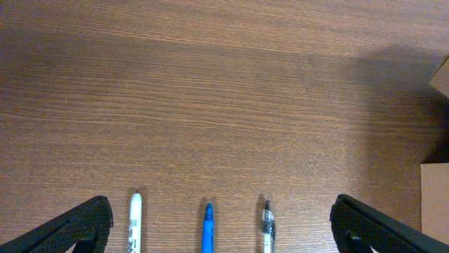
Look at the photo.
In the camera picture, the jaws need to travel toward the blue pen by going down.
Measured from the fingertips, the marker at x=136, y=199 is 0.169 metres away.
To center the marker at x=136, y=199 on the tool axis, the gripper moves 0.091 metres to the left and 0.096 metres down.
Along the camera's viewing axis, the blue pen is 0.231 metres out.
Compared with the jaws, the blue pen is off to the left.
